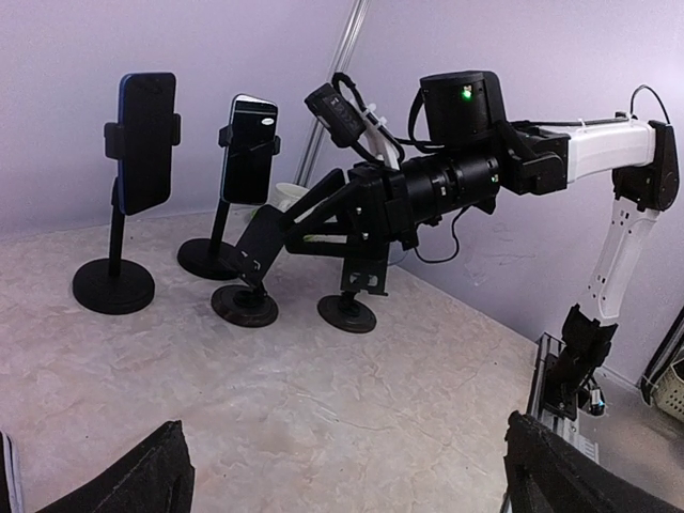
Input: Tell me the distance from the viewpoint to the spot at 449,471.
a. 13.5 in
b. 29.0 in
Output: a
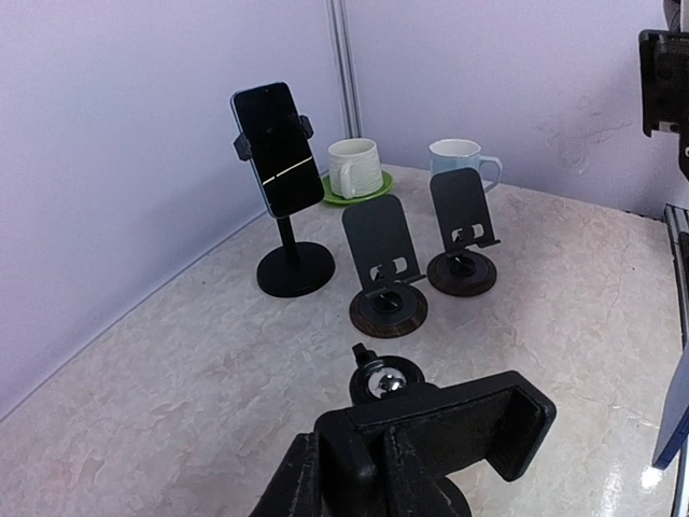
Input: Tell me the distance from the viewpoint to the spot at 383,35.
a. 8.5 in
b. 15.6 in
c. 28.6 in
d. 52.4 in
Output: c
